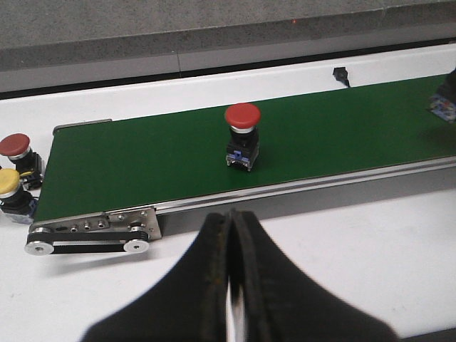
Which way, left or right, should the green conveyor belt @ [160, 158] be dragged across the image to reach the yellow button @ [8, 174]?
left

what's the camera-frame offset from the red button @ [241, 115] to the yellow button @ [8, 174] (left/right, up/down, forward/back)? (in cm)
left by 27.1 centimetres, down by 6.3 centimetres, forward by 5.9 centimetres

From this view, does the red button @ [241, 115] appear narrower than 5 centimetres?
yep

